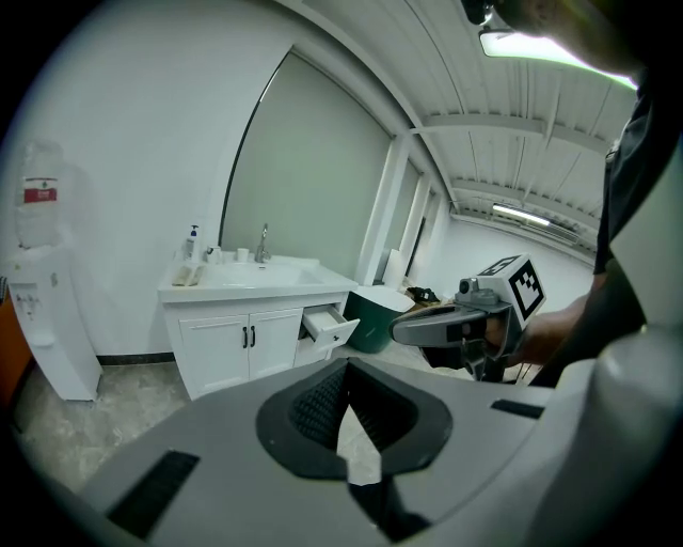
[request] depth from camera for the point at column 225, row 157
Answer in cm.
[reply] Looks like 67.8 cm.
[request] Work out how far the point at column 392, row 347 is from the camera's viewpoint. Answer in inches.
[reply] Around 71.4 in.
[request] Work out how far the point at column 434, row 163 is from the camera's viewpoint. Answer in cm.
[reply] Its depth is about 235.1 cm.
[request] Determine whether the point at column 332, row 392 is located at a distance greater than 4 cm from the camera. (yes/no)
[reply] Yes.
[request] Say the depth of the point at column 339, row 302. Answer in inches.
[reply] 42.4 in.
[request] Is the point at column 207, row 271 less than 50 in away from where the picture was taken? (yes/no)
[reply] Yes.
